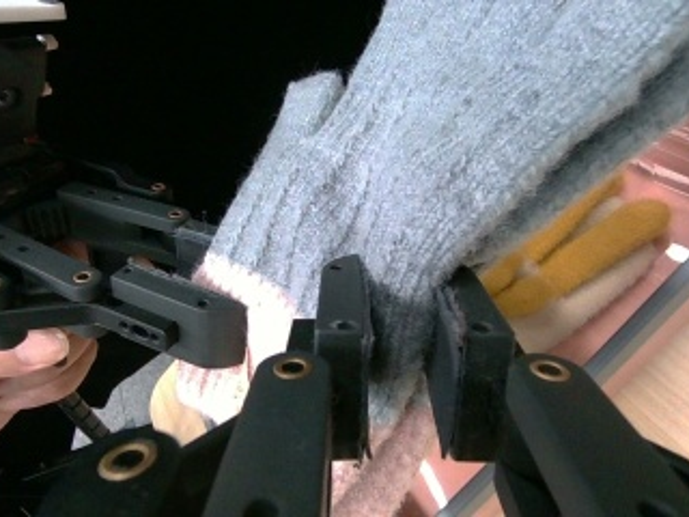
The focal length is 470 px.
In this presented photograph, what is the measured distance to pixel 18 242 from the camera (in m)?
0.144

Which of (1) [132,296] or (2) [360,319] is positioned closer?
(2) [360,319]

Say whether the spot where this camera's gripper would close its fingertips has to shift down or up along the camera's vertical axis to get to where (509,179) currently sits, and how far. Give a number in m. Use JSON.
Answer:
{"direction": "up", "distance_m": 0.021}

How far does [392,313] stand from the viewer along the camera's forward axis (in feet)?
0.305

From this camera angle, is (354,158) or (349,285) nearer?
(349,285)

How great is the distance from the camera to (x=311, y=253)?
119 millimetres

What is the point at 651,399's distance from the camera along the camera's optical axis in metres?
0.205

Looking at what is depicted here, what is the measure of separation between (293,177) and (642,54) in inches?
3.16

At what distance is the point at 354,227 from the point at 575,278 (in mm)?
156

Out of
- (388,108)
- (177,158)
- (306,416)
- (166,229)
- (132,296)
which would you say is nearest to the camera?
(306,416)

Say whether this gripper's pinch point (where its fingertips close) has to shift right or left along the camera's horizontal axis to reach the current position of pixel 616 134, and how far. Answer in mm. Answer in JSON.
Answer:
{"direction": "right", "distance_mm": 41}

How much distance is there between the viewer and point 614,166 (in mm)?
87

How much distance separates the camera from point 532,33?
0.091 metres

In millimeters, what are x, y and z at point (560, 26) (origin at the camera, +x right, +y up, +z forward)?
(41, 43, 87)

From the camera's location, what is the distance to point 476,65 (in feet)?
0.317

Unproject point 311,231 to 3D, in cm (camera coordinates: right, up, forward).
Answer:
(-0.8, 0.7, 11.8)

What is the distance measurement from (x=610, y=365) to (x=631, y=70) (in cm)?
10.0

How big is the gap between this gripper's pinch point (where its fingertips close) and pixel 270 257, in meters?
0.041

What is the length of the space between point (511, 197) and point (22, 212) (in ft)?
0.537

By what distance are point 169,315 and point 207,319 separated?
14mm

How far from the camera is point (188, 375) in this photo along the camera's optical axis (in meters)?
0.160

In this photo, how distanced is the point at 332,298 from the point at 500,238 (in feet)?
0.121

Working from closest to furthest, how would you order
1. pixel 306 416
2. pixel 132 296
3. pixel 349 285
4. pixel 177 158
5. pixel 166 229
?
1. pixel 306 416
2. pixel 349 285
3. pixel 132 296
4. pixel 166 229
5. pixel 177 158

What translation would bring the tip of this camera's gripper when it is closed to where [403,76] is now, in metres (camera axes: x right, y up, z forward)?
(0.005, 0.050, 0.001)

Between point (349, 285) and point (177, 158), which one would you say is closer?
point (349, 285)

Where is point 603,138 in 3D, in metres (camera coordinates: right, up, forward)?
(0.048, 0.022, 0.086)

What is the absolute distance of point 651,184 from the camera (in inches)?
9.31
